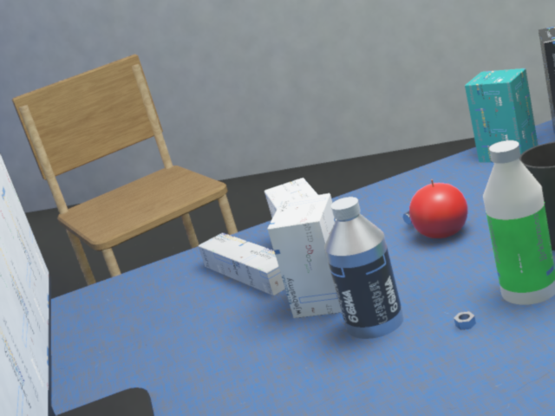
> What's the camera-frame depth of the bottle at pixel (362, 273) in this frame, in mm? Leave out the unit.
911
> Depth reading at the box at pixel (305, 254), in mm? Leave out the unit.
989
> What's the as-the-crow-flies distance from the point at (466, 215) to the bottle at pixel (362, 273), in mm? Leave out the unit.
254
